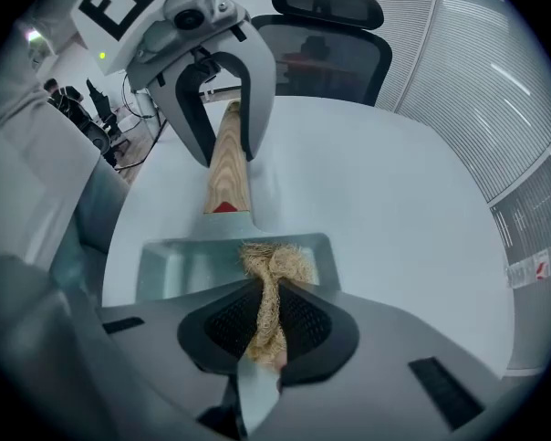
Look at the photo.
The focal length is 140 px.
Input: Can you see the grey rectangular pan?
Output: Yes.
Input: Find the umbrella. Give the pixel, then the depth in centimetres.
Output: Umbrella not visible.
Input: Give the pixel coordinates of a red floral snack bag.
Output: Red floral snack bag not visible.
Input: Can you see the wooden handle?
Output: Yes.
